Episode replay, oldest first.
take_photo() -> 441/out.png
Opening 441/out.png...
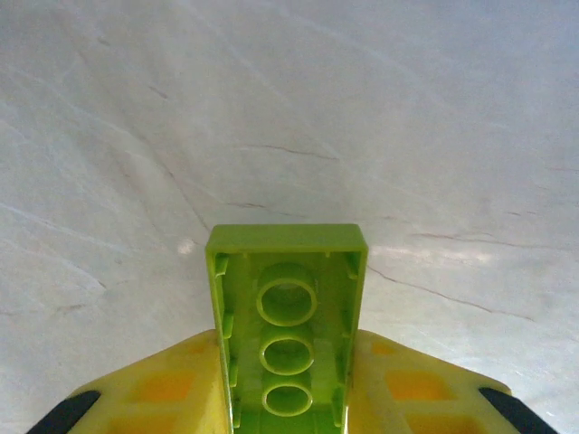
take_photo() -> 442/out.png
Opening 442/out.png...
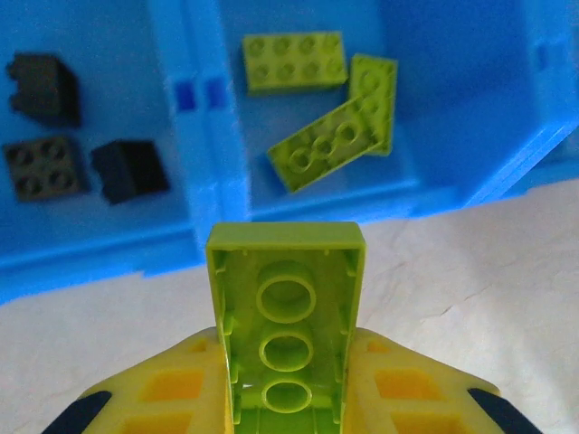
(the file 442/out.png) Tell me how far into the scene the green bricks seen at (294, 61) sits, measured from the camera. 220 mm
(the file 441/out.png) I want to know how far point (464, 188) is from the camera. 96 mm
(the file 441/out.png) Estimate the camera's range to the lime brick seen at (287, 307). 80 mm
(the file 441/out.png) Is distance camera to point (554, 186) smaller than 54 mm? no
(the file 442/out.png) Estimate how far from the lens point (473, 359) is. 283 mm
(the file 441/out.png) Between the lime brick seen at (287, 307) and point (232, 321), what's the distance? 14 mm
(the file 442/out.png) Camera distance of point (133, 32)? 217 mm
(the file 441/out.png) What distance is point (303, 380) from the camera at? 88 mm
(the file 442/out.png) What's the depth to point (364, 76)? 237 mm
